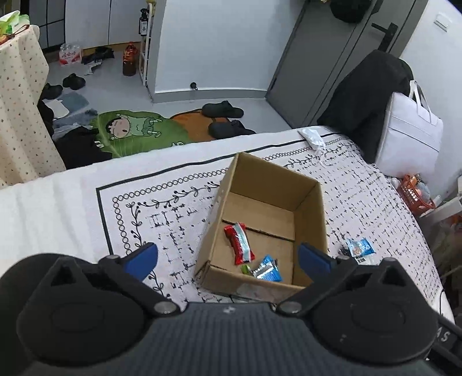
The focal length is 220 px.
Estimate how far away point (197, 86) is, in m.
1.30
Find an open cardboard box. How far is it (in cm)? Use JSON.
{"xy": [308, 208], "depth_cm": 35.2}
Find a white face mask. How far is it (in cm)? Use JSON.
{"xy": [313, 137], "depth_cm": 53.5}
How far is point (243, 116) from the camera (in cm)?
138.1
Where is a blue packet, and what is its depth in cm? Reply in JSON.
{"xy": [358, 247], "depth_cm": 35.2}
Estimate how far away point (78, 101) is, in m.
1.07
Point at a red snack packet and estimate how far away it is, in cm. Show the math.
Position in the image: (239, 244)
Edge pixels: (233, 224), (245, 263)
Size in the image = √((245 - 233)² + (263 - 224)²) = 41 px
True size ≈ 6.5 cm
Distance from the camera = focal length · true size / size in the image = 220 · 6.5 / 41 = 34.9 cm
